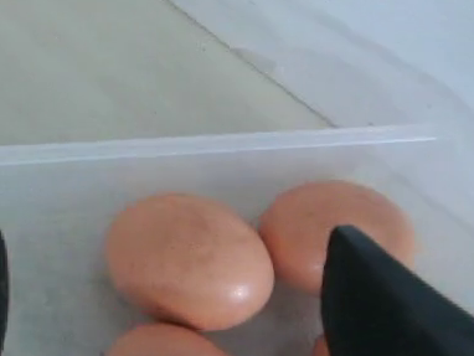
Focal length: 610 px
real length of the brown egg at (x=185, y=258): 5.7 centimeters.
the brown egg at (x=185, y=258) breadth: 4.1 centimeters.
